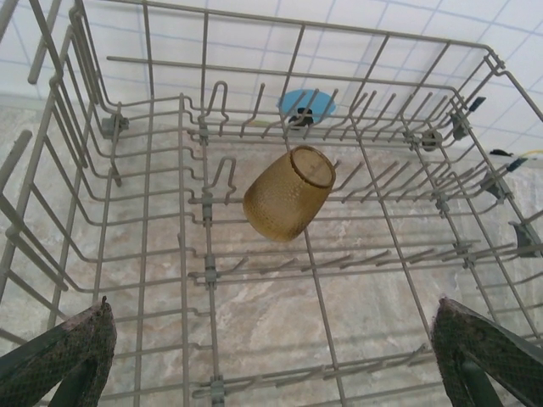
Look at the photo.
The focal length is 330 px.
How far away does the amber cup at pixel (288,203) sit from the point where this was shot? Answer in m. Maybe 0.313m.
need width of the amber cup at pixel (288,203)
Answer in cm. Approximately 6.7cm.
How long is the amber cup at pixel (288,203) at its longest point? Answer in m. It's 0.101m long.
